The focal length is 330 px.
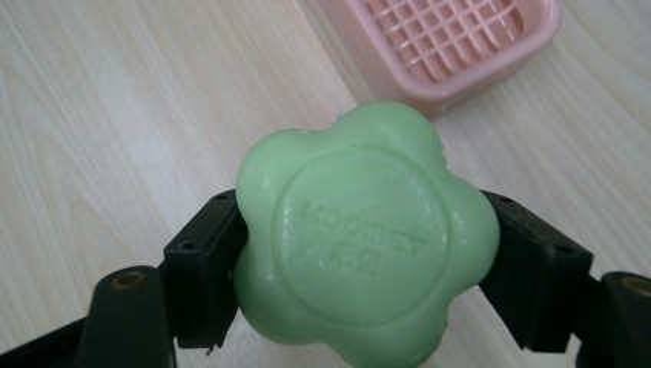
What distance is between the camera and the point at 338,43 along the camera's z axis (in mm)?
181

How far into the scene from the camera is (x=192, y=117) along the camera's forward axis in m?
0.179

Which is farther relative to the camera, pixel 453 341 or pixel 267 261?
pixel 453 341

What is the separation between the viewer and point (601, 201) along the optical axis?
0.172m

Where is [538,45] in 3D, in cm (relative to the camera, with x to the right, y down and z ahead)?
(9.5, -6.2, 14.7)

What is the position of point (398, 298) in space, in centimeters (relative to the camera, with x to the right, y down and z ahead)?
(1.5, 2.4, 7.0)

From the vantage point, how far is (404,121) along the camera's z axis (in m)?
0.075

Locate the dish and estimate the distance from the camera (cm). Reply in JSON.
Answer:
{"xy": [452, 42], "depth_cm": 16.5}

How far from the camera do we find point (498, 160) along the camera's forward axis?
6.87 inches

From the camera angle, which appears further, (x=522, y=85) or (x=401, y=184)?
(x=522, y=85)

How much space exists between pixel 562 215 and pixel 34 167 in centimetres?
28.0

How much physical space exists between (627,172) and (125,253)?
0.871ft

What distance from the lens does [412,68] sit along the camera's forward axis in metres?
0.165

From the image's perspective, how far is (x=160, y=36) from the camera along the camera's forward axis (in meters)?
0.184

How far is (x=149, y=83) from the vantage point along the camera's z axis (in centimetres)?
18.1

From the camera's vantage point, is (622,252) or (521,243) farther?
(622,252)

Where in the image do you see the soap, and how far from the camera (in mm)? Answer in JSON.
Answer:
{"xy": [361, 233], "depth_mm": 70}

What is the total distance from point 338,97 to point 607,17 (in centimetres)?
15.2
